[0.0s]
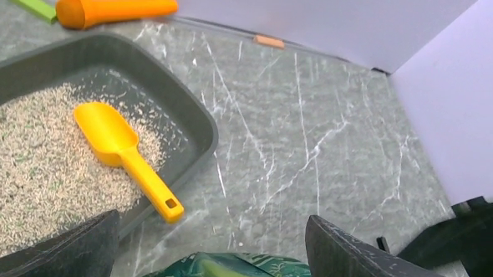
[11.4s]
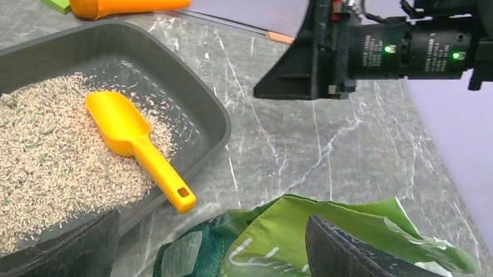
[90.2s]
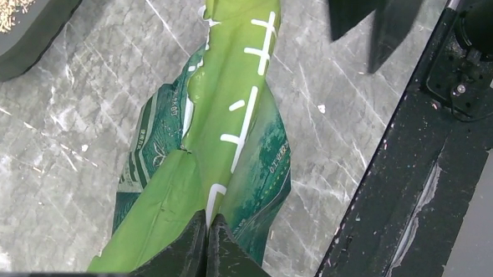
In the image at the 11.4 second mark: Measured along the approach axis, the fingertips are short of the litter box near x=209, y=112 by 316 millimetres.
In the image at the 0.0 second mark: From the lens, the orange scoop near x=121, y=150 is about 409 millimetres away.
